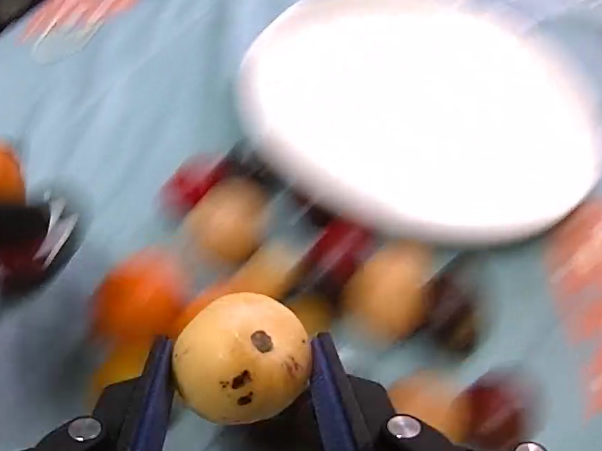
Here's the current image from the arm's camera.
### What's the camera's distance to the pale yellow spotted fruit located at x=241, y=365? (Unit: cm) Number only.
9.8

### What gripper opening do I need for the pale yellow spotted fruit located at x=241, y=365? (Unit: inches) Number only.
1.4

